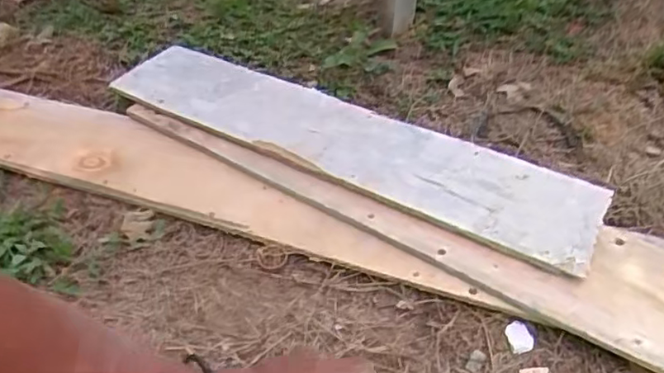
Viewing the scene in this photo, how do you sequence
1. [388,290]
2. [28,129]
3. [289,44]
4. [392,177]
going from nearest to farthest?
1. [388,290]
2. [392,177]
3. [28,129]
4. [289,44]

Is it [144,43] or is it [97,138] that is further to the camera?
[144,43]

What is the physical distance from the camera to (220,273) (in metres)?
0.617

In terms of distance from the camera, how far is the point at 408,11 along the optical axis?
0.929m

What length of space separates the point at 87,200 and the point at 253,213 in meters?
0.215

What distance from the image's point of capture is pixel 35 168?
76.0 cm

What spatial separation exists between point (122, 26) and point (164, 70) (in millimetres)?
237

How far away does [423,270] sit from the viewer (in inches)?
22.76

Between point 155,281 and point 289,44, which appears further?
point 289,44

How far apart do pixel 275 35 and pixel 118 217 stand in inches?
16.68

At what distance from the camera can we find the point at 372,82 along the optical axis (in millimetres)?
825

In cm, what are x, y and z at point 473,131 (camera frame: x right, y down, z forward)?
(17.7, -6.9, 74.5)

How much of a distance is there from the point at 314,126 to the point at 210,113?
142 millimetres

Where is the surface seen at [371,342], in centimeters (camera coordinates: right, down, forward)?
(3.6, 14.3, 54.8)

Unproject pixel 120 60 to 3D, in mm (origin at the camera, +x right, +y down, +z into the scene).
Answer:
(-339, -201, 951)

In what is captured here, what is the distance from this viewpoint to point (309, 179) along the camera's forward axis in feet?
2.183

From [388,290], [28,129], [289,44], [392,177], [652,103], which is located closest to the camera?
[388,290]

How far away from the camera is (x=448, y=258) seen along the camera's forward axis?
57.1 cm

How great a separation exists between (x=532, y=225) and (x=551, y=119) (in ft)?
0.695

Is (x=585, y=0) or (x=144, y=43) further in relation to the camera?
(x=144, y=43)

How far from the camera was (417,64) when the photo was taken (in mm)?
857

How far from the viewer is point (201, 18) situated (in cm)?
103.9

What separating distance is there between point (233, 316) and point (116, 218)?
7.88 inches
